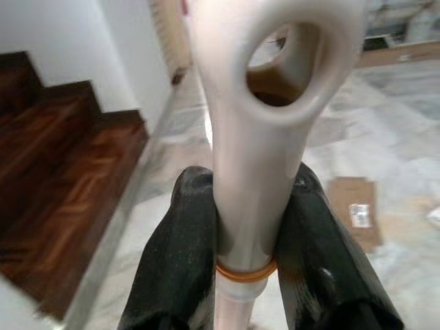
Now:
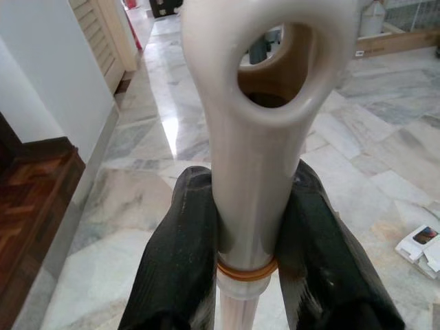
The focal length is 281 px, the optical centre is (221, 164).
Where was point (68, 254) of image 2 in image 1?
[136, 202]
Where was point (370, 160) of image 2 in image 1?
[408, 148]
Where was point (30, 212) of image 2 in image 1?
[111, 162]
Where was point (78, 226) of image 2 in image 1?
[142, 184]
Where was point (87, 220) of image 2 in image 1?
[150, 180]
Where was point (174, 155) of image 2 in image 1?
hidden
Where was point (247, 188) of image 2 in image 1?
moved
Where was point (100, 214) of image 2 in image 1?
[160, 177]
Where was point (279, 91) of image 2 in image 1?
on the gripper
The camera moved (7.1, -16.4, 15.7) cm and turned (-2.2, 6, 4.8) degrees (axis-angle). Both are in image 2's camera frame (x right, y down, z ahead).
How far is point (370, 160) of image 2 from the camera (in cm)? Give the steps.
Same point in image 1: (408, 148)
Lens distortion: small
Without the rotation = (408, 148) rotated by (2.2, -6, -4.8) degrees = (367, 125)
Parallax in y = 125 - 160 = -35 px
Pixels from centre = 125 - 164 = -39 px
Depth = (focal length * move down - pixels from centre * move ahead) / parallax = (281 * (-16.4) - (-39) * 15.7) / (-35) = (-4608.4 - (-612.3)) / (-35) = -3996.1 / (-35) = 114.2 cm
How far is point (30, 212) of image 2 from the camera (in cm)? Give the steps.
Same point in image 1: (111, 162)
Lens distortion: small
Without the rotation = (111, 162) rotated by (2.2, -6, -4.8) degrees = (75, 162)
Parallax in y = 162 - 212 = -50 px
Pixels from centre = 162 - 164 = -2 px
Depth = (focal length * move down - pixels from centre * move ahead) / parallax = (281 * (-16.4) - (-2) * 15.7) / (-50) = (-4608.4 - (-31.4)) / (-50) = -4577 / (-50) = 91.5 cm
